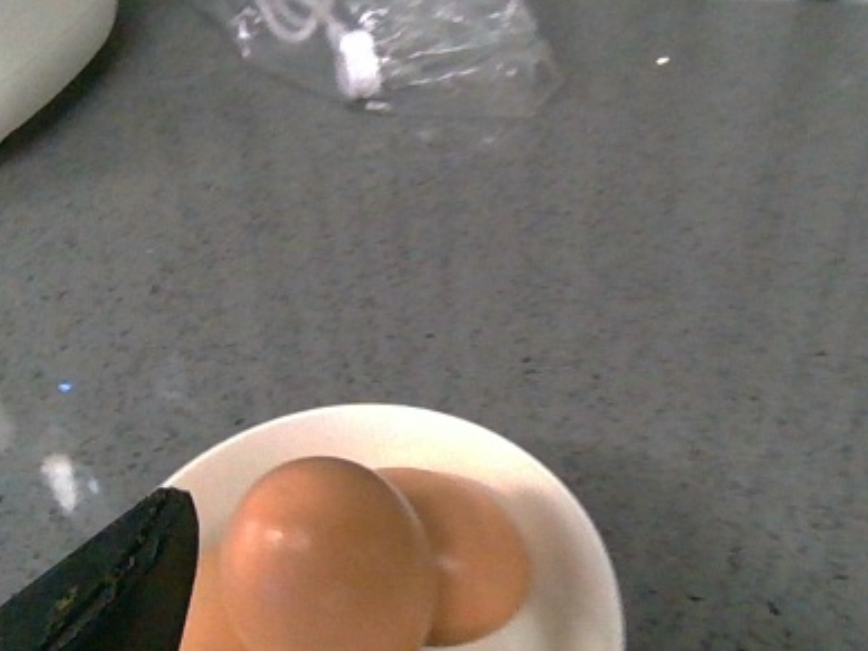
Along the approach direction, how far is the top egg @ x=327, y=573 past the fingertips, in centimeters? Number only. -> 4.4
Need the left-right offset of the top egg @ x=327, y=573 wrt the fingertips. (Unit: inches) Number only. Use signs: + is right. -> -1.4
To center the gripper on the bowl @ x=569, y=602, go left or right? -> right
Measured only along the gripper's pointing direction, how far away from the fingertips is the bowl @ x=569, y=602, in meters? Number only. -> 0.071
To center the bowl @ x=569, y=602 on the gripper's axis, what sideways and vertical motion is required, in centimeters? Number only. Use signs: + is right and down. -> (1.5, 9.2)
